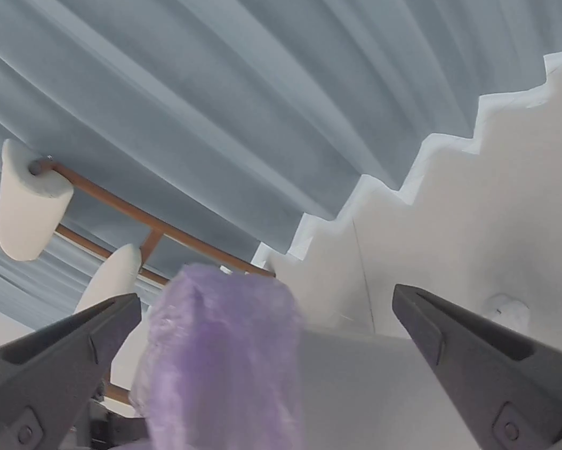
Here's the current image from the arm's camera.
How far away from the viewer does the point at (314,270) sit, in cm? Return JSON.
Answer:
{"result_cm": 77.2}
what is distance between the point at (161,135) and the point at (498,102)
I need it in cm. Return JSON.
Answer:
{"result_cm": 83.5}
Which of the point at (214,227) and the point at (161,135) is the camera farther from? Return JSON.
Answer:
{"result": "point at (214,227)"}
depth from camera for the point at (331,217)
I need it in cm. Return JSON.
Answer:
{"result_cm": 77.4}
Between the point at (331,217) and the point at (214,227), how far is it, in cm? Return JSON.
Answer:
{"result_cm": 35.1}
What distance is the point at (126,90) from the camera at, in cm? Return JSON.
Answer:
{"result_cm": 51.5}
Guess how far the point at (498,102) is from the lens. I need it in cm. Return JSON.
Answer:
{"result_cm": 52.9}
